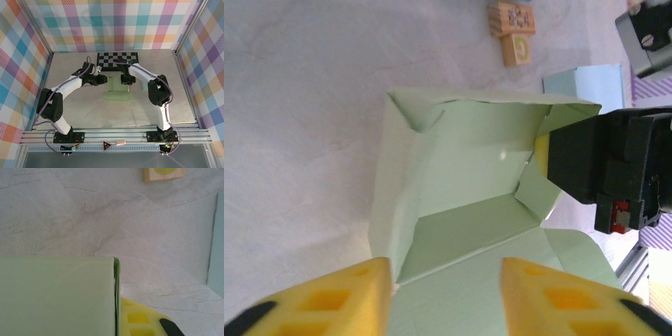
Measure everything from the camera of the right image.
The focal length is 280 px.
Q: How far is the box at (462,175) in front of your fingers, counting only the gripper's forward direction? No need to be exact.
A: About 12 cm, forward only.
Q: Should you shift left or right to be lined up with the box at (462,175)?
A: My answer: right.
